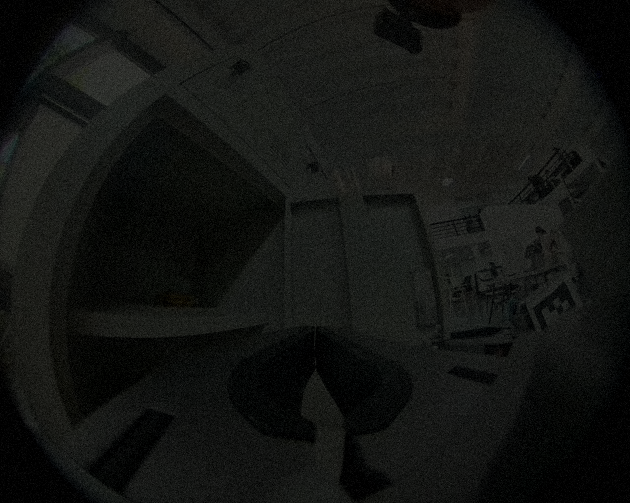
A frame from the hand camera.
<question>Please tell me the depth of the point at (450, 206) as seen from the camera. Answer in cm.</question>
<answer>469.1 centimetres</answer>
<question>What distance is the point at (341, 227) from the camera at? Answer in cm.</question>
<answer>24.3 centimetres</answer>
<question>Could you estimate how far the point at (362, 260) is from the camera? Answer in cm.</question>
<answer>22.1 centimetres</answer>
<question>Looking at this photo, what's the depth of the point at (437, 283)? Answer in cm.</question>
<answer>19.5 centimetres</answer>
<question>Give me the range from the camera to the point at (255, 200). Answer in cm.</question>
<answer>27.9 centimetres</answer>
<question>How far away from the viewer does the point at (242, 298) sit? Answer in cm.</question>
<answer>28.2 centimetres</answer>
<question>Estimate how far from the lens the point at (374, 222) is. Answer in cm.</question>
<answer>25.0 centimetres</answer>
